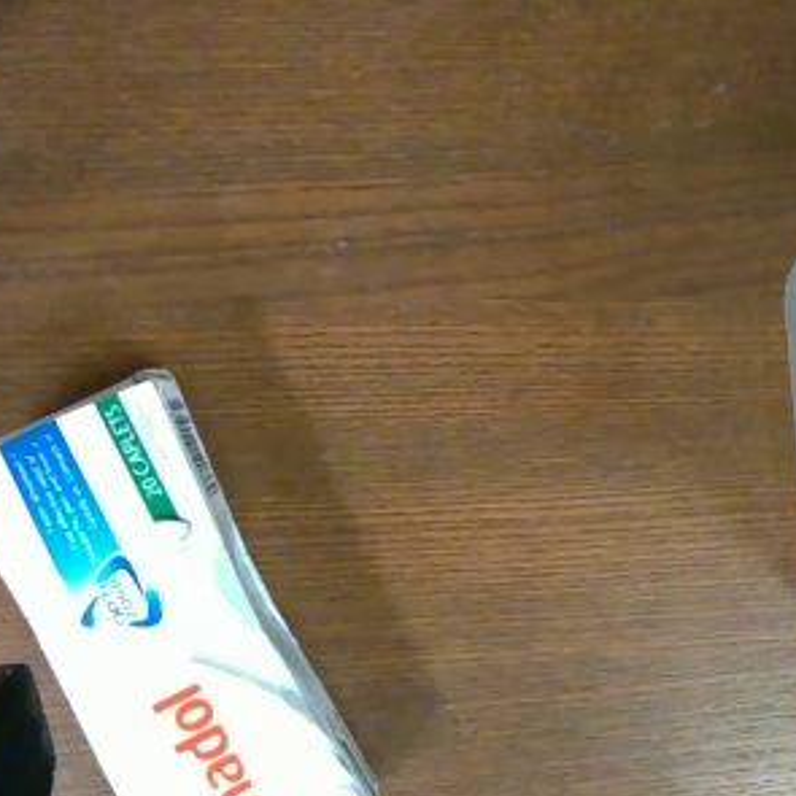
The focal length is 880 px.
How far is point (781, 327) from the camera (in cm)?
25.2
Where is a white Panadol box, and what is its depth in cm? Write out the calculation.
Pixel: (90, 495)
Edges: (68, 697), (268, 596)
Apparent span = sqrt((268 - 68)^2 + (697 - 596)^2) = 224 px
True span ≈ 4.7 cm
Depth = focal length * true span / apparent span = 880 * 4.7 / 224 = 18.5 cm
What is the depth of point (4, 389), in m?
0.222
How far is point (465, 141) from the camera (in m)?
0.241
